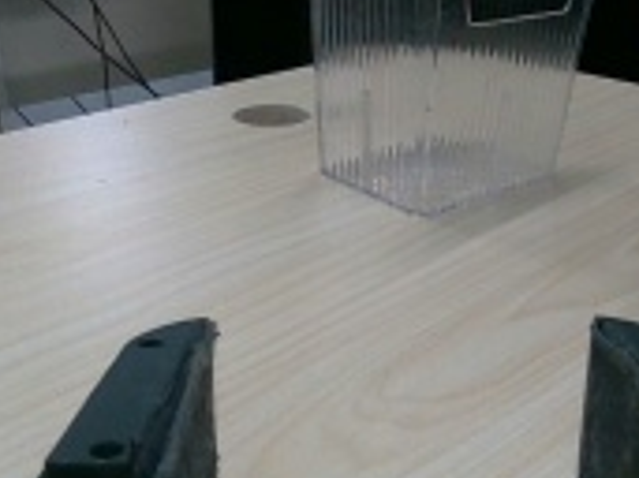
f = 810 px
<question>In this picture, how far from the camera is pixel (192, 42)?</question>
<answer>1.929 metres.</answer>
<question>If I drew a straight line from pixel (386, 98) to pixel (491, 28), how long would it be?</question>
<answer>0.053 metres.</answer>
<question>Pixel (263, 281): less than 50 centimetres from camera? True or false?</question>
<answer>True.</answer>
